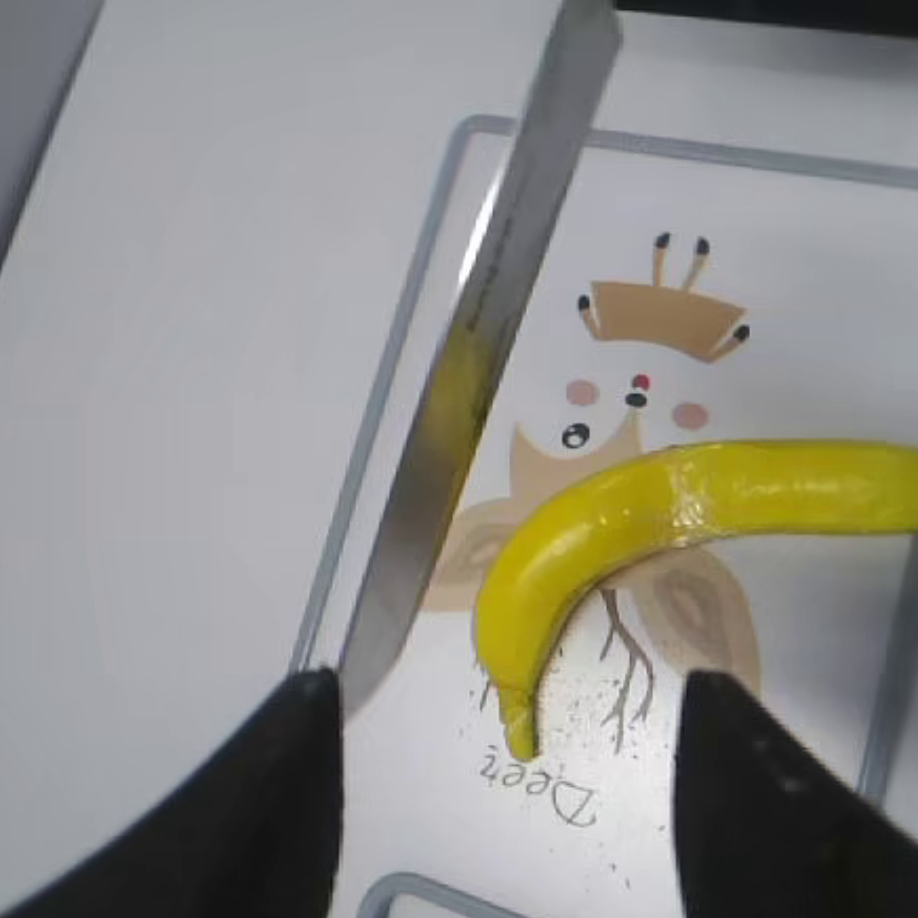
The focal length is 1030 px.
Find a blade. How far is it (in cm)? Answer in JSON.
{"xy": [582, 43], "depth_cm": 43.3}
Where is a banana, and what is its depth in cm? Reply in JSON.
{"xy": [681, 495], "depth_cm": 35.7}
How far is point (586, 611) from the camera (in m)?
0.390
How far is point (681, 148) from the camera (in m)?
0.412
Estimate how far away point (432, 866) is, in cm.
39.3
